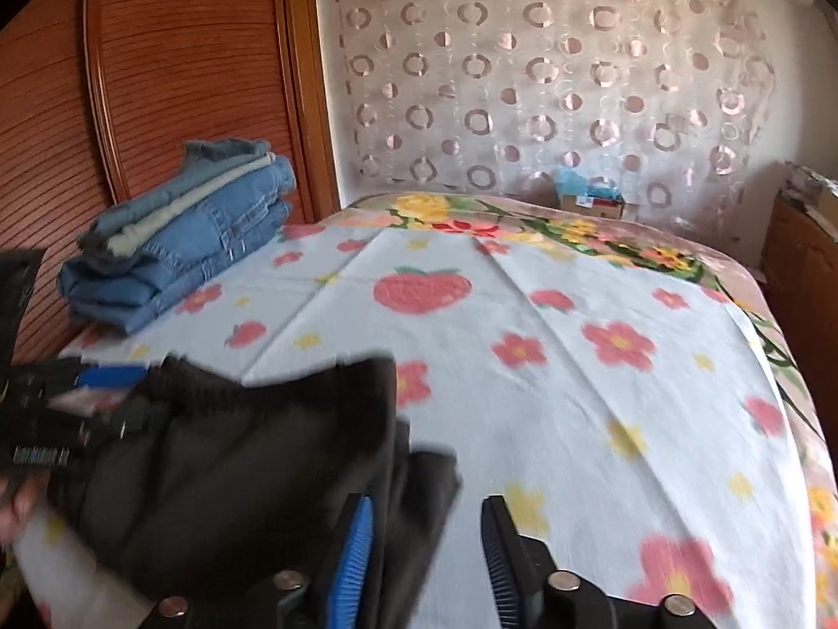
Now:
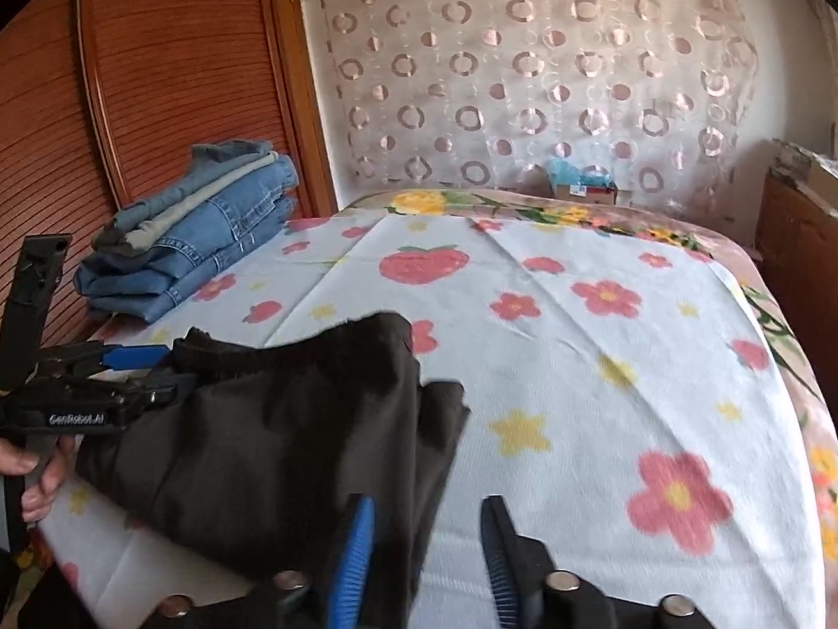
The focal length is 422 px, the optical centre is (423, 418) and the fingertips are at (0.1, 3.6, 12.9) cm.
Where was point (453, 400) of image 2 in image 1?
[444, 474]
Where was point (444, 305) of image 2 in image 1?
[441, 343]
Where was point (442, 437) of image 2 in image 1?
[428, 521]
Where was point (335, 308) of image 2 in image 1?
[322, 337]
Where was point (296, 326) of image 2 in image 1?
[280, 356]
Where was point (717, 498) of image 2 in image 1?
[719, 591]
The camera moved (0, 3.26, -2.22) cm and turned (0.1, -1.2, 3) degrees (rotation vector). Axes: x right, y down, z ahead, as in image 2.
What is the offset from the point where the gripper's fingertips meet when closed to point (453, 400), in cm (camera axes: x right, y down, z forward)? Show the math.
In image 1: (444, 474)
Lens distortion: small
Without the rotation = (444, 474) rotated by (-0.1, 1.2, -3) degrees = (456, 473)
Disparity in y = 473 - 400 = 73 px
Pixels from centre = 473 - 418 = 55 px
Depth = (focal length * move down - pixels from centre * move ahead) / disparity = (422 * 3.26 - 55 * (-2.22)) / 73 = (1375.72 - (-122.1)) / 73 = 1497.82 / 73 = 20.5 cm
Right of the camera = (x - centre x) * depth / focal length = (453 - 423) * 20.5 / 422 = 1.5 cm
Down from the camera = (y - centre y) * depth / focal length = (400 - 418) * 20.5 / 422 = -0.9 cm
From the fingertips = (right, down, depth) - fingertips = (1.5, -0.9, 20.5) - (0.1, 3.6, 12.9) = (1.4, -4.5, 7.6) cm
Would closing now pinch that exact spot? no
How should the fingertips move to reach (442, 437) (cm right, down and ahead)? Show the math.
In image 1: (428, 521)
Lens distortion: small
Without the rotation = (428, 521) rotated by (-0.1, 1.2, -3) degrees = (442, 521)
Disparity in y = 521 - 437 = 84 px
Pixels from centre = 521 - 418 = 103 px
Depth = (focal length * move down - pixels from centre * move ahead) / disparity = (422 * 3.26 - 103 * (-2.22)) / 84 = (1375.72 - (-228.66)) / 84 = 1604.38 / 84 = 19.1 cm
Right of the camera = (x - centre x) * depth / focal length = (442 - 423) * 19.1 / 422 = 0.9 cm
Down from the camera = (y - centre y) * depth / focal length = (437 - 418) * 19.1 / 422 = 0.9 cm
From the fingertips = (right, down, depth) - fingertips = (0.9, 0.9, 19.1) - (0.1, 3.6, 12.9) = (0.8, -2.7, 6.2) cm
Would closing now pinch that exact spot? no
